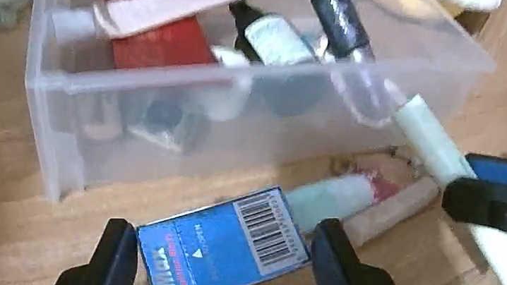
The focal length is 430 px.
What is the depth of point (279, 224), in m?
0.125
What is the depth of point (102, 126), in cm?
17.2
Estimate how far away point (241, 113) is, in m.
0.195
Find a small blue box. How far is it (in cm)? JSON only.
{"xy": [219, 249], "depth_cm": 12.0}
